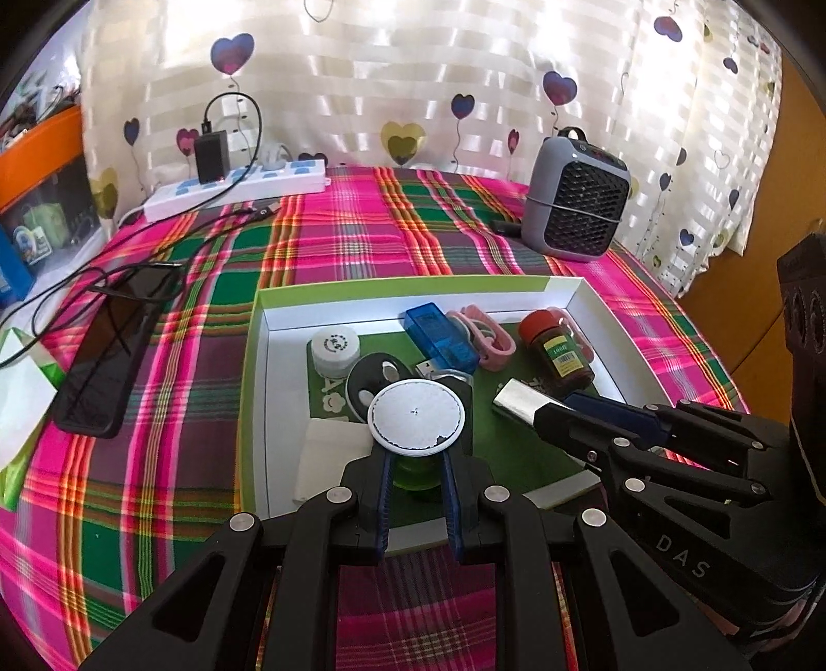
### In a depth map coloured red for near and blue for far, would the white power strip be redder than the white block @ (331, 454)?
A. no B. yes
A.

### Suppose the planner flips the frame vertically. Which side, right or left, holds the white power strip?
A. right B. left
B.

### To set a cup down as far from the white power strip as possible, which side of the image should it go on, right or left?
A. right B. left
A.

